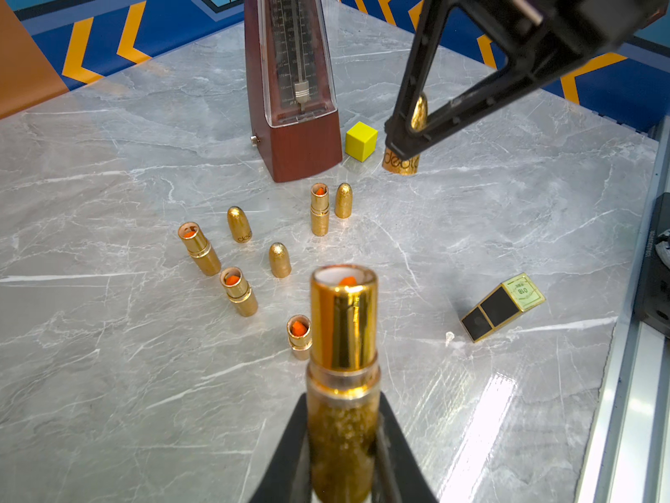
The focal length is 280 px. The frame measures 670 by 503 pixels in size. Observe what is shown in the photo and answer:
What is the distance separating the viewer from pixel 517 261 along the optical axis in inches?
11.75

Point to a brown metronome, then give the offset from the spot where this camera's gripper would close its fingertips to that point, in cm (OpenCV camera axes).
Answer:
(294,86), offset (-4.3, -20.1, 18.1)

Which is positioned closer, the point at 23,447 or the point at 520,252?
the point at 23,447

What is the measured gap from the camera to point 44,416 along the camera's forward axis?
0.22 meters

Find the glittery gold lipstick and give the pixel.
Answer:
[344,348]

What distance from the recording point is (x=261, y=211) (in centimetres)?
31.8

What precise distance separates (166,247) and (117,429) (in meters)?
0.15

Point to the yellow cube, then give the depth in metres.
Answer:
(361, 141), 0.342 metres

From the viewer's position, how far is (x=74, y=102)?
0.40 meters

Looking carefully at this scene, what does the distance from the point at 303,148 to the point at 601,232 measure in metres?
0.36

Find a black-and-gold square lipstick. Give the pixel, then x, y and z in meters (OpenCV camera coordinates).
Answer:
(499, 307), at (0.125, 0.039, 0.210)

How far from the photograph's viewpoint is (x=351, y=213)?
1.053 feet

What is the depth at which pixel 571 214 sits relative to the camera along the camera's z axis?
1.098 feet

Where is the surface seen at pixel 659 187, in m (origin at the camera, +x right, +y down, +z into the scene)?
(0.440, -0.082, 0.366)

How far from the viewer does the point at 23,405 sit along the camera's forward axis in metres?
0.22

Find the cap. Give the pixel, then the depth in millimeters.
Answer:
[403,164], 155 millimeters

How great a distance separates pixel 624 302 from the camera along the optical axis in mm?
281

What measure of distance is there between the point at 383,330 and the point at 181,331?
0.583 feet

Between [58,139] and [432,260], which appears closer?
[432,260]

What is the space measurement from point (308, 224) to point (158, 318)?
16.2 centimetres

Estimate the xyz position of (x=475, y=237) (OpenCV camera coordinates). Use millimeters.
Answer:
(158, -15, 312)
